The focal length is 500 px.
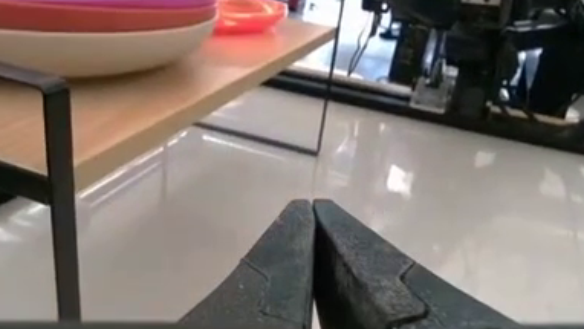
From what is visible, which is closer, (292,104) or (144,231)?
(144,231)

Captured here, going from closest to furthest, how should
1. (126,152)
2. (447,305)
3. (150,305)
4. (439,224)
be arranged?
(447,305) → (126,152) → (150,305) → (439,224)

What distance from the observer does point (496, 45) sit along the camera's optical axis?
696 mm

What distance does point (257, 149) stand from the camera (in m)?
0.605

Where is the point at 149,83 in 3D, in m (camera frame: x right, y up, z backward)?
(-0.084, 0.048, -0.284)

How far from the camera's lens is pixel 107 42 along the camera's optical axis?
0.237 meters

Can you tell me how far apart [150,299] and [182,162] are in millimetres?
222

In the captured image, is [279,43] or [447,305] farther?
[279,43]

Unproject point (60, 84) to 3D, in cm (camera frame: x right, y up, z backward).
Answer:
(-8.1, 2.8, -16.6)

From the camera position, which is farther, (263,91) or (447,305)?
(263,91)

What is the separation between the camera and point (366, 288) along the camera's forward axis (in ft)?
0.223

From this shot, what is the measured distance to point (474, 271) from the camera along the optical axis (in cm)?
43.2

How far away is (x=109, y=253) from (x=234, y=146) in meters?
0.246

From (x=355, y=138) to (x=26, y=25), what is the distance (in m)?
0.505

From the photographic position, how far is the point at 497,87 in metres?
0.738

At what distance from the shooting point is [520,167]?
659 mm

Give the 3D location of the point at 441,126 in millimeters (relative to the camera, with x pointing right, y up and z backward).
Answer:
(226, 59, -767)

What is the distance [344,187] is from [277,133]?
0.501ft

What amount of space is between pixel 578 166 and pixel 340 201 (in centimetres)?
38.4

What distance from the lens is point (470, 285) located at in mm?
413

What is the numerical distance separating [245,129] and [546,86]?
2.175 ft

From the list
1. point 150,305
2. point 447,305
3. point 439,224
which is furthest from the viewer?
point 439,224

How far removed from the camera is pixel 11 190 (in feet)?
0.596
